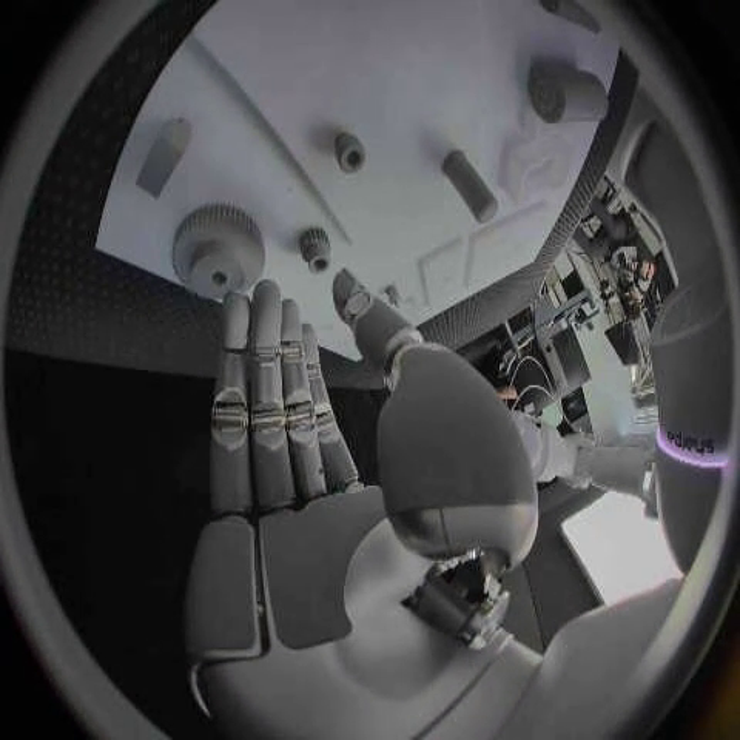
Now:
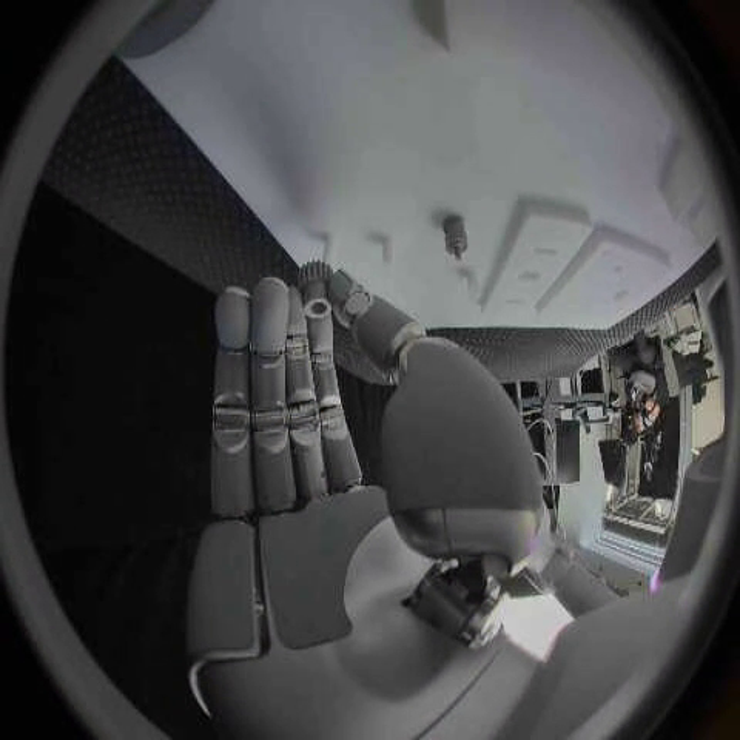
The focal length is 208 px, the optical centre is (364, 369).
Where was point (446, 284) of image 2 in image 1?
[400, 310]
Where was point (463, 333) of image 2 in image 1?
[428, 323]
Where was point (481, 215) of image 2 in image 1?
[401, 276]
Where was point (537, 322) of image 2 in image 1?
[474, 291]
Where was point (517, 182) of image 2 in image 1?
[412, 256]
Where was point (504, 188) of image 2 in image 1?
[407, 261]
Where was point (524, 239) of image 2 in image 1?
[430, 272]
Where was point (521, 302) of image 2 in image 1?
[452, 292]
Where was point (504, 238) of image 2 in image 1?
[420, 275]
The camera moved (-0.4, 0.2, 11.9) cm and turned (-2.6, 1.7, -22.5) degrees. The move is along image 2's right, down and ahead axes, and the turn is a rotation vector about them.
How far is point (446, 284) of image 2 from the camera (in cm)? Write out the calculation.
In image 1: (400, 310)
Lens distortion: too large to triangulate
Depth ≈ 17.1 cm
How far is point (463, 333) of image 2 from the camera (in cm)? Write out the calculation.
In image 1: (428, 323)
Lens distortion: too large to triangulate
Depth ≈ 27.3 cm
